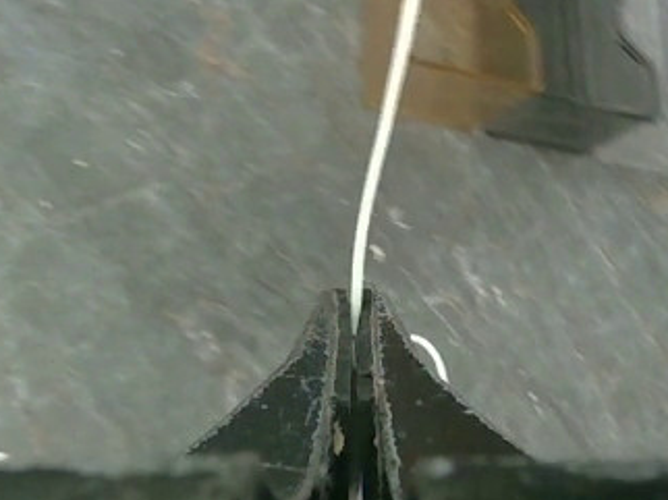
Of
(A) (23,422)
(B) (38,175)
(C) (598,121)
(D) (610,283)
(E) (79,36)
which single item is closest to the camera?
(A) (23,422)

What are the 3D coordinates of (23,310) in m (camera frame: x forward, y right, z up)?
(0.362, -0.136, -0.026)

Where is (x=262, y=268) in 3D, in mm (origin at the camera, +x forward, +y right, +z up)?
(407, -35, -9)

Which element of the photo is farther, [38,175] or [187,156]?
[187,156]

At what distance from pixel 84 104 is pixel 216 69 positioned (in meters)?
0.072

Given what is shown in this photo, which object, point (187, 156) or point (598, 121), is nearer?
point (187, 156)

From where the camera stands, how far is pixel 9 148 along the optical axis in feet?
1.237

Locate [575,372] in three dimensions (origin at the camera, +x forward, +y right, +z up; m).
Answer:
(0.460, 0.138, -0.070)

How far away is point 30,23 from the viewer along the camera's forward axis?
0.396m

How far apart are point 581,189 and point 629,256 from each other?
51mm

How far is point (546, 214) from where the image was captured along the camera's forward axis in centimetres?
48.3

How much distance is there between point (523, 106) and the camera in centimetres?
43.9

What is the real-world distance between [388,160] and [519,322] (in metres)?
0.117

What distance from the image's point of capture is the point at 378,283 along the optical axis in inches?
16.88

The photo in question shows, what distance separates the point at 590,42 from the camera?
0.514m

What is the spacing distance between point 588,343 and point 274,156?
0.692ft

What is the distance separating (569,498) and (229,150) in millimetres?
393

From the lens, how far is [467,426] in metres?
0.089

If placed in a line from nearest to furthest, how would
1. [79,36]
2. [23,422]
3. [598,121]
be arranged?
1. [23,422]
2. [79,36]
3. [598,121]

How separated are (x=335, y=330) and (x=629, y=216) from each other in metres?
0.425

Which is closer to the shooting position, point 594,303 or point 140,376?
point 140,376

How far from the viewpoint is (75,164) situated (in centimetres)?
38.6

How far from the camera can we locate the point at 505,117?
45.3 cm
